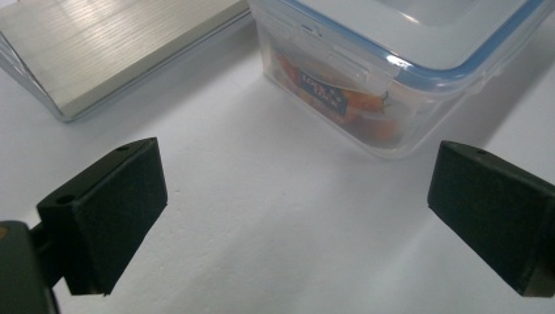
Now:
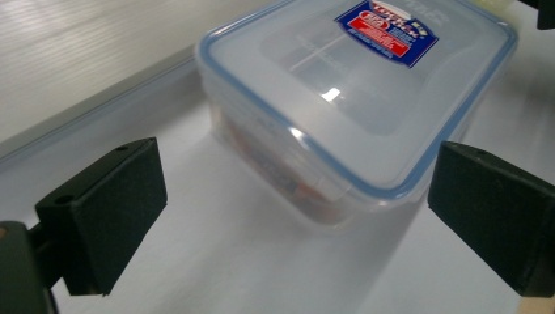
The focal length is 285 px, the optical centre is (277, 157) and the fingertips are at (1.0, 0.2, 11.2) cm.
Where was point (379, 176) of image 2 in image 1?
[436, 62]
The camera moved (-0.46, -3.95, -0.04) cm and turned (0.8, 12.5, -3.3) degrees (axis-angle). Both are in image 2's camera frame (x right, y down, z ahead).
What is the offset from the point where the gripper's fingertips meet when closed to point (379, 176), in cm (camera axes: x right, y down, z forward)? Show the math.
Match in image 1: (436, 62)
Lens distortion: small
Corrected for the turn = (436, 62) rotated by (-0.8, -12.5, 3.3) degrees = (366, 81)
Disparity in y = 81 − 176 = -95 px
Pixels from centre = 81 − 157 = -76 px
Depth = (focal length × move down − pixels from centre × move ahead) / disparity = (285 × (-3.95) − (-76) × (-0.04)) / (-95) = (-1125.75 − 3.04) / (-95) = -1128.79 / (-95) = 11.9 cm
Right of the camera = (x − centre x) × depth / focal length = (379 − 277) × 11.9 / 285 = 4.3 cm
Down from the camera = (y − centre y) × depth / focal length = (176 − 157) × 11.9 / 285 = 0.8 cm
From the fingertips = (right, down, depth) − fingertips = (4.3, 0.8, 11.9) − (1.0, 0.2, 11.2) = (3.3, 0.6, 0.7) cm
Between the fingers? maybe
